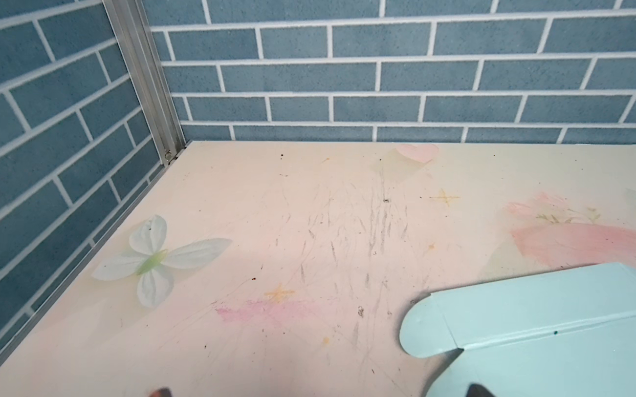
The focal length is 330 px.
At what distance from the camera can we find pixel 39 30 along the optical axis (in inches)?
12.79

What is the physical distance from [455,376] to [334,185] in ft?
0.72

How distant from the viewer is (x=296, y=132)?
505 mm

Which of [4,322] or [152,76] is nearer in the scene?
[4,322]

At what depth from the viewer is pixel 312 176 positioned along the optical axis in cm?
39.4

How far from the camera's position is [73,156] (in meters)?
0.36

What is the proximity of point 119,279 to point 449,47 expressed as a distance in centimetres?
43.2

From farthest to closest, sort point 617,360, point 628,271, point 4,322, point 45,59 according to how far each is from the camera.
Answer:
point 45,59 > point 4,322 > point 628,271 > point 617,360

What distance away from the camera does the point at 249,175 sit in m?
0.41

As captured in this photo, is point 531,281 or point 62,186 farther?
point 62,186

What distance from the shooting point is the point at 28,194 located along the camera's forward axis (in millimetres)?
314

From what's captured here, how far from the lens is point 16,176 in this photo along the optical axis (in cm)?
30.3

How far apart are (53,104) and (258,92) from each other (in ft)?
0.78

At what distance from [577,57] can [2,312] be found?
653 millimetres

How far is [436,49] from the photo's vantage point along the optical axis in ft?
1.36

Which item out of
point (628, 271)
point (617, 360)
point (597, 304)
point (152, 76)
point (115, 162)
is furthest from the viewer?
point (152, 76)

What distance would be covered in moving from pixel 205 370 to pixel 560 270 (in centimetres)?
28.1

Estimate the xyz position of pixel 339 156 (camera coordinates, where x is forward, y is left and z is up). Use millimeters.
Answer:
(424, -27, 48)

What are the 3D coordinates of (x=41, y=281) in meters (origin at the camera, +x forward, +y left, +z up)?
(0.327, 0.278, -0.078)

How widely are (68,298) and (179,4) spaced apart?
13.72 inches

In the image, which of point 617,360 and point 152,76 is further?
point 152,76

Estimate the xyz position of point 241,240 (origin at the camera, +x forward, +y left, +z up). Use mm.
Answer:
(316, 74, -39)

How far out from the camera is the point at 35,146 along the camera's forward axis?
0.32 m
